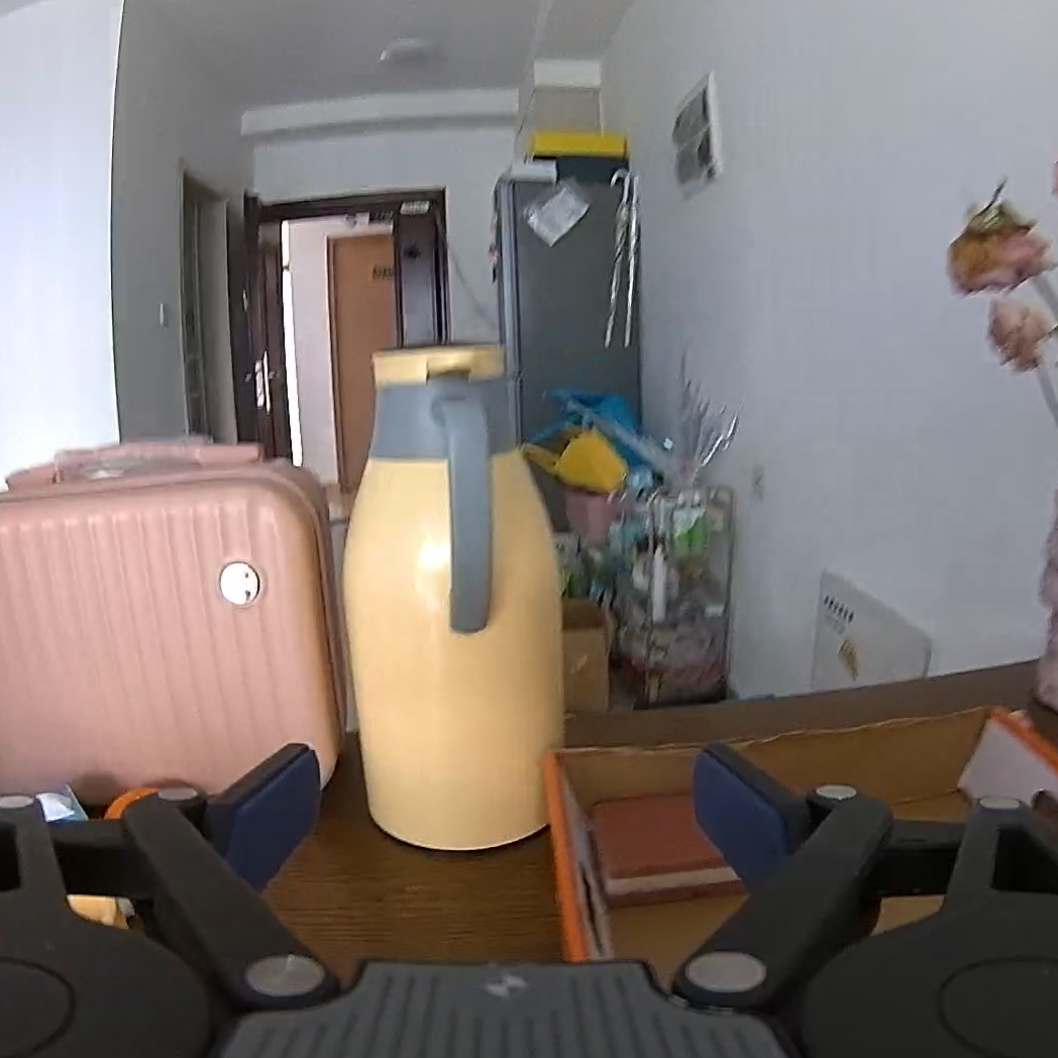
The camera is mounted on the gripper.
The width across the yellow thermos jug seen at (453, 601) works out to 128 mm.
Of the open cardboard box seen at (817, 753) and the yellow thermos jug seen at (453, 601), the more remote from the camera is the open cardboard box.
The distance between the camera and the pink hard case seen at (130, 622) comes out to 436 mm.
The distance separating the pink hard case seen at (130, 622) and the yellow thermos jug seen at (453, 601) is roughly 216 mm.
